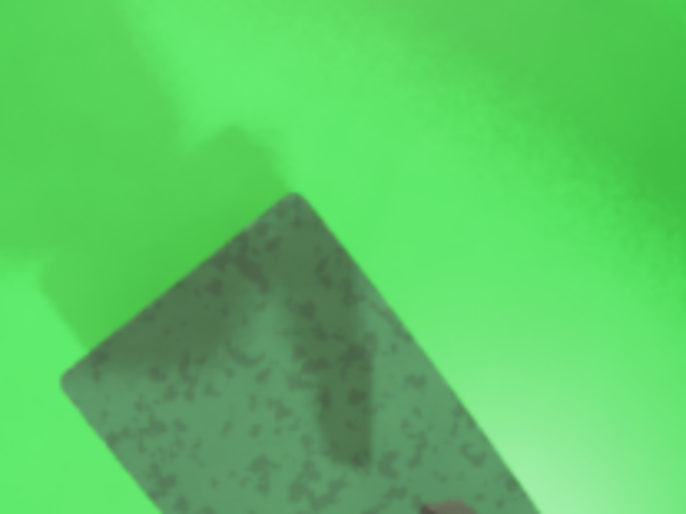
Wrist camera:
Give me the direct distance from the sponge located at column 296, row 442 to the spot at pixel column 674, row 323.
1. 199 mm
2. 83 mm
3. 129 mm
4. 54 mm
3
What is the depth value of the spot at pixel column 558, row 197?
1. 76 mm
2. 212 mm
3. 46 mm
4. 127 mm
2
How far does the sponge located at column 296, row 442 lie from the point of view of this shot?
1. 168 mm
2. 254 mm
1
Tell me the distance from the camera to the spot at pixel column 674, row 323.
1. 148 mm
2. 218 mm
2
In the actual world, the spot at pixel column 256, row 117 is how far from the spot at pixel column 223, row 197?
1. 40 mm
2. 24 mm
2
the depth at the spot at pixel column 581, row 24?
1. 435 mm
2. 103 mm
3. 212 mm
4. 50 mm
3
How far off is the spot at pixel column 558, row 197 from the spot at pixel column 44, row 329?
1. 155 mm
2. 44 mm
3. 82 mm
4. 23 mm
1
